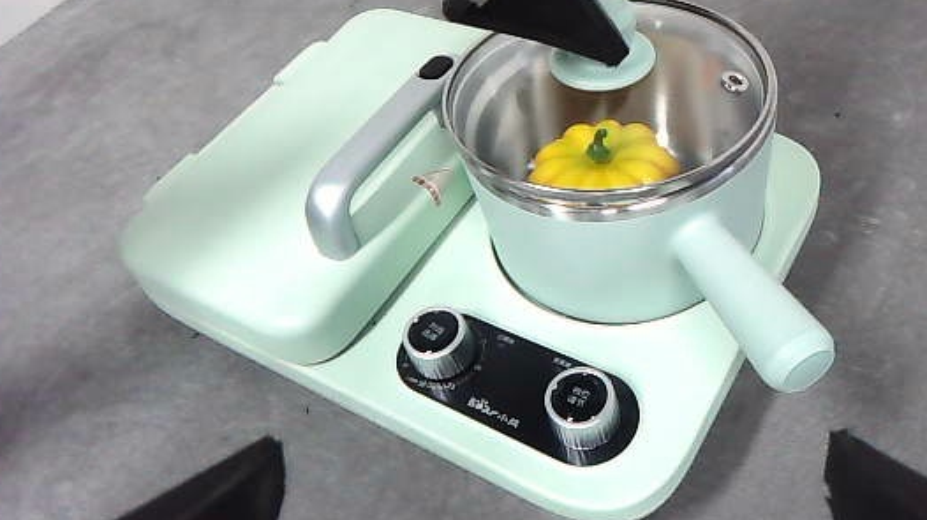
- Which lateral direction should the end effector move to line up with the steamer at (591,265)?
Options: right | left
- right
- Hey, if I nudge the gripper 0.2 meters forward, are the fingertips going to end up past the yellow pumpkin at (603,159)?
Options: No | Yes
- No
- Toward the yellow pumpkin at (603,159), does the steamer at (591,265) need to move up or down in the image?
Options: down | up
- up
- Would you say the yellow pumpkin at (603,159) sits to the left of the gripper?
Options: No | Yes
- No
